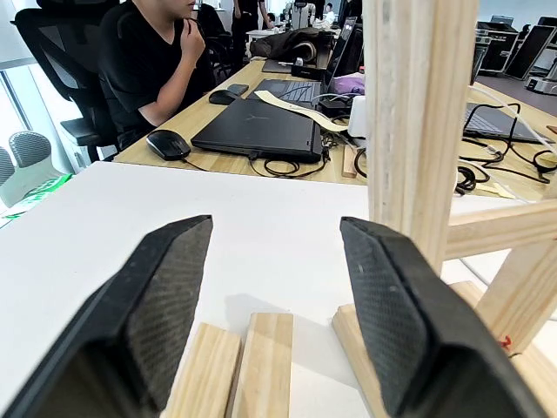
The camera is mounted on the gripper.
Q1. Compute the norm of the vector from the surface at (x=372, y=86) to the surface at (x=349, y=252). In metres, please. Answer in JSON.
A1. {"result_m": 0.065}

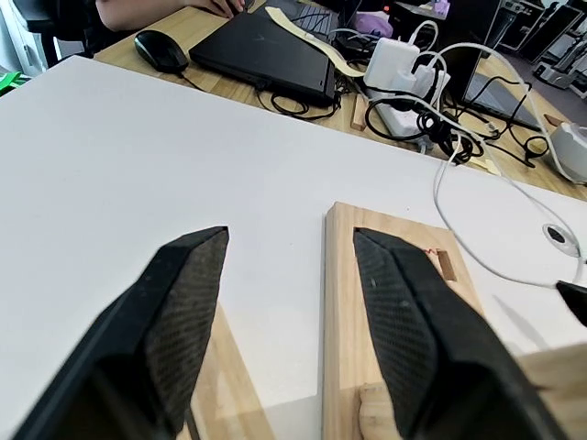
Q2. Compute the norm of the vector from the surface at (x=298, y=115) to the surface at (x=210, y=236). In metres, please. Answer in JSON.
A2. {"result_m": 0.459}

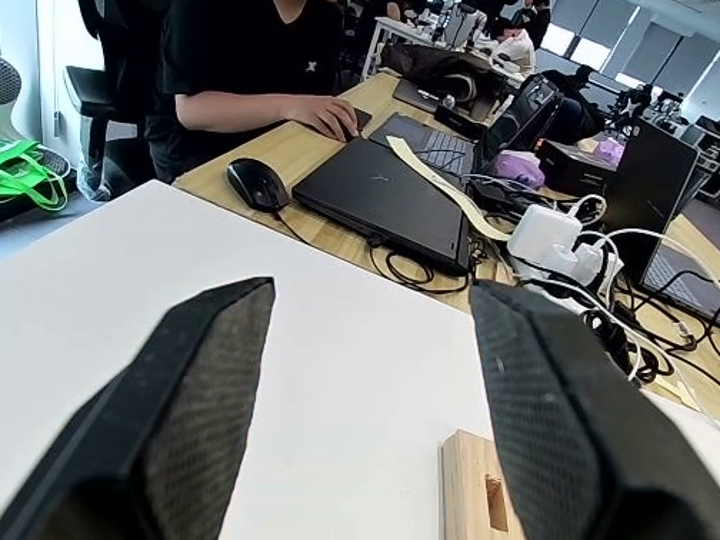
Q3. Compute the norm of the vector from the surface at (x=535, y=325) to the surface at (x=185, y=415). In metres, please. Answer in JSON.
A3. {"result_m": 0.056}

